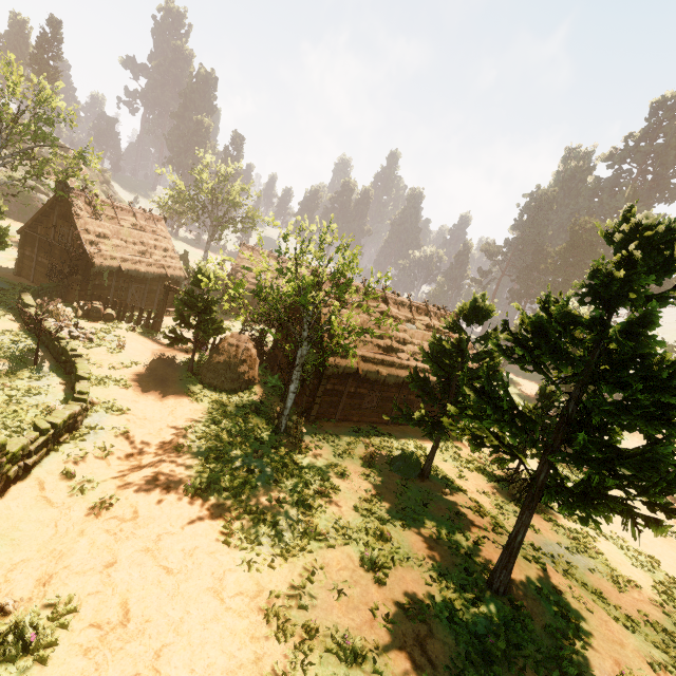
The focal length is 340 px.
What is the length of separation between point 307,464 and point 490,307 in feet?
34.5

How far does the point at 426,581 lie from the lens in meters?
10.2

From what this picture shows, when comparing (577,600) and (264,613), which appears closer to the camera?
(264,613)

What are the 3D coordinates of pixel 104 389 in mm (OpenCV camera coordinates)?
(-10902, 2387, 15750)

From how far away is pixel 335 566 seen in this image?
10.0 metres

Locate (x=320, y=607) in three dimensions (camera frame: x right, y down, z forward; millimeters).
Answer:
(-449, 6949, 8703)

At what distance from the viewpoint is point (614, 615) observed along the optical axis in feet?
37.1

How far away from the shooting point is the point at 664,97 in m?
68.6

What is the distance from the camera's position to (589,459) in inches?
317

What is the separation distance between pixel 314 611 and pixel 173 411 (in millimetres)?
10924

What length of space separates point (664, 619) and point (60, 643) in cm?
1889

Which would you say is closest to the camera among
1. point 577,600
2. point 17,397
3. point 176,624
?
point 176,624

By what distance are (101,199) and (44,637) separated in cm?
2858

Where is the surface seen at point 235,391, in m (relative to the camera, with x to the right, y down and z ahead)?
(-6.00, 3.11, 19.69)

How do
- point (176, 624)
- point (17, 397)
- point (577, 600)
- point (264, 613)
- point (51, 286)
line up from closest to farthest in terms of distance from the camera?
point (176, 624) → point (264, 613) → point (577, 600) → point (17, 397) → point (51, 286)

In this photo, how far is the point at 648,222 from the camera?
8055 millimetres

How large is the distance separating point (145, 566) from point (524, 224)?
84.3 m

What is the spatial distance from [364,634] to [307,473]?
6256 millimetres

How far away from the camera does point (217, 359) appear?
19453 mm

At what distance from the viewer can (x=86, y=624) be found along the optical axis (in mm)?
7004

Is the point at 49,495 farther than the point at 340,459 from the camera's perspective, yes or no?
No

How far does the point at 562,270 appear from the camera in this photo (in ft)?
204

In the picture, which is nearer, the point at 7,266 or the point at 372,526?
the point at 372,526
